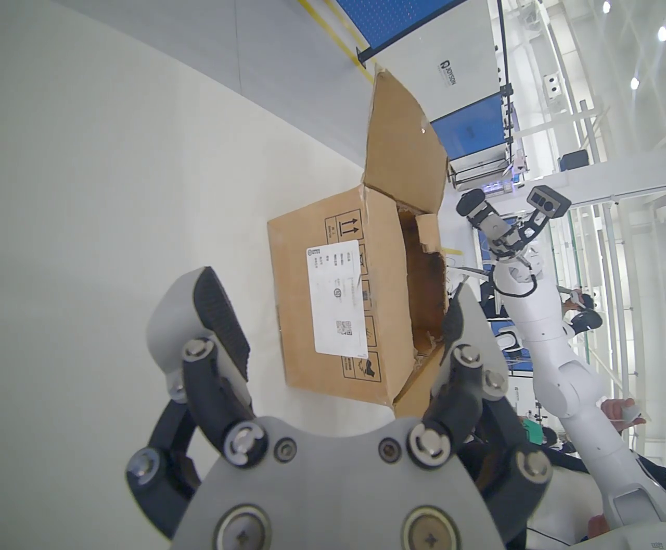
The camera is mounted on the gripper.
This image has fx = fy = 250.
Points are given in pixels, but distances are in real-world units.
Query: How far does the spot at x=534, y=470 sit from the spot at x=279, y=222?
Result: 33.6cm
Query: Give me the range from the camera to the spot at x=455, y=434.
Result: 6.5cm
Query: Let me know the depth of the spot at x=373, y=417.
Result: 52.5cm
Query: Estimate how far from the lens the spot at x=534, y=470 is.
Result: 6.0cm
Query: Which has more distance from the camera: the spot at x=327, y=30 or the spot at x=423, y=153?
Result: the spot at x=327, y=30
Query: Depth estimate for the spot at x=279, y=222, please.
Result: 34.3cm
